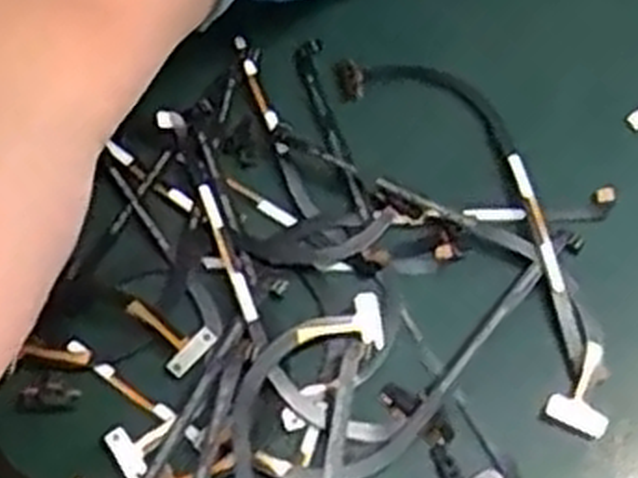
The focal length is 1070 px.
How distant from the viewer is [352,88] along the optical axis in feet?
0.771

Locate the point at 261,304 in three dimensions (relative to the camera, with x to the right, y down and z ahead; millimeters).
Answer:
(-11, 13, 210)

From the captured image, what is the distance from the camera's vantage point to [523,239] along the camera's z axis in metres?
0.219

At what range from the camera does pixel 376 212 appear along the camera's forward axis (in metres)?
0.220

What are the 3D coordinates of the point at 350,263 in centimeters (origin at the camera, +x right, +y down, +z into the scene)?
(0.6, 0.5, 21.7)

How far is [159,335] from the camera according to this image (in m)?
0.206

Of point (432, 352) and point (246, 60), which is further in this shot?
point (246, 60)

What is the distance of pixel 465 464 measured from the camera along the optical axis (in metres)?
0.201

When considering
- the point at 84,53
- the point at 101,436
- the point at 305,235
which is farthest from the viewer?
the point at 305,235

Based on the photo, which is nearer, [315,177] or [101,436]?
[101,436]

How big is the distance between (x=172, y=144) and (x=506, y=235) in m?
0.073

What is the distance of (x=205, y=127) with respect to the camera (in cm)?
22.7

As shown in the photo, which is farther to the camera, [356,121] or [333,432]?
[356,121]

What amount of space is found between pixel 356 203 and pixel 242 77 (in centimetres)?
3.9

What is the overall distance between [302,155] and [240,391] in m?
0.054

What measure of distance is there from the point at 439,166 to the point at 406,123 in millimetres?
13

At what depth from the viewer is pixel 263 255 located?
216 millimetres

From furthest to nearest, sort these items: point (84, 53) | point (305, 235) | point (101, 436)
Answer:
point (305, 235) > point (101, 436) > point (84, 53)

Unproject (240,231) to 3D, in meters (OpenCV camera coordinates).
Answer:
(-0.016, -0.002, 0.218)

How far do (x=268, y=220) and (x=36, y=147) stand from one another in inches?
2.59

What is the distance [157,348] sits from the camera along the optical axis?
0.675 ft

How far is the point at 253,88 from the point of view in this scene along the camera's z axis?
0.232 meters

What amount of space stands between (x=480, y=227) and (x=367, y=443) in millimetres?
52
